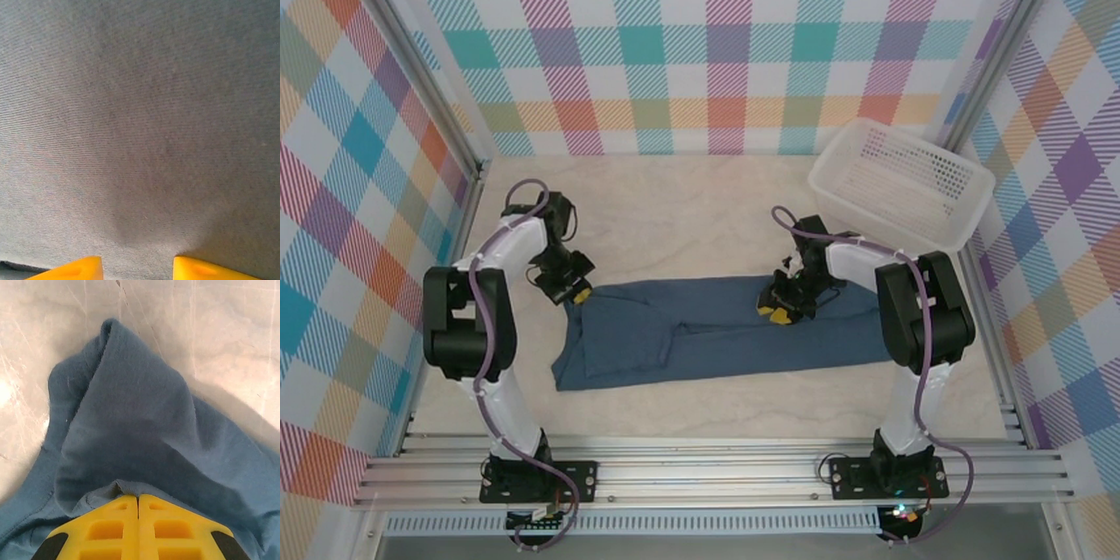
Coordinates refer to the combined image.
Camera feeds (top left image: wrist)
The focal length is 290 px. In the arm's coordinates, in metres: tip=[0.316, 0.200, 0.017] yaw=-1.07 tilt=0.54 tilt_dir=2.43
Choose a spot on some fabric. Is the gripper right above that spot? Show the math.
Fabric: at (137, 117)
Going straight down, the gripper lands at: (146, 257)
Error right in the picture ≈ -0.003 m
Error up in the picture ≈ 0.052 m
Picture right, in the arm's axes = (cos(yaw), sin(yaw)) = (cos(-1.07), sin(-1.07)) = (0.480, -0.877)
Picture up, in the arm's axes = (-sin(yaw), cos(yaw)) = (0.877, 0.480)
Move = error right × picture right + error up × picture up = -0.003 × (0.480, -0.877) + 0.052 × (0.877, 0.480) = (0.044, 0.028) m
New position = tip + move = (0.316, 0.200) + (0.044, 0.028) = (0.360, 0.228) m
Distance to move = √(0.044² + 0.028²) = 0.052 m
Lined up (within 0.02 m)? 0.052 ≥ 0.02, so no
